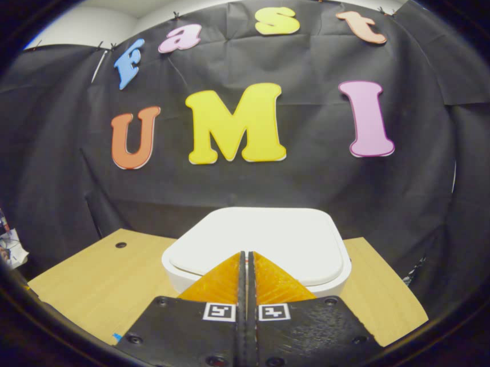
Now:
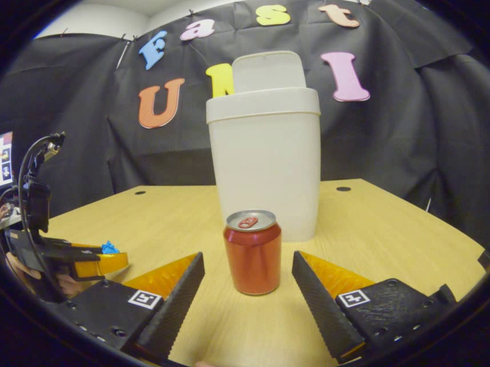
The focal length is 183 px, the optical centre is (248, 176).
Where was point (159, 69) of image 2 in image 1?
[134, 90]
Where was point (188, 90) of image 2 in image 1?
[164, 124]
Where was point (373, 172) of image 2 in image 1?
[376, 232]
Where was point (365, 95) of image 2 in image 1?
[389, 149]
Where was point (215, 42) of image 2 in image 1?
[199, 57]
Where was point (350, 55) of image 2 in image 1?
[377, 87]
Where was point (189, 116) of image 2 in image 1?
[166, 160]
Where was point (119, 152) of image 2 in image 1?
[95, 188]
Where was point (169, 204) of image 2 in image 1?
[152, 277]
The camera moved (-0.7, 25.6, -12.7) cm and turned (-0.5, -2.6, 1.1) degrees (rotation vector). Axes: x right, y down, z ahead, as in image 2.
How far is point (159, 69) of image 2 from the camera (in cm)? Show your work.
Match in image 1: (134, 90)
Lens distortion: too large to triangulate
Depth by eye ≈ 79.5 cm
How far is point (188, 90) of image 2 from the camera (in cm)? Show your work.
Match in image 1: (164, 124)
Lens distortion: too large to triangulate
Depth by eye ≈ 78.0 cm
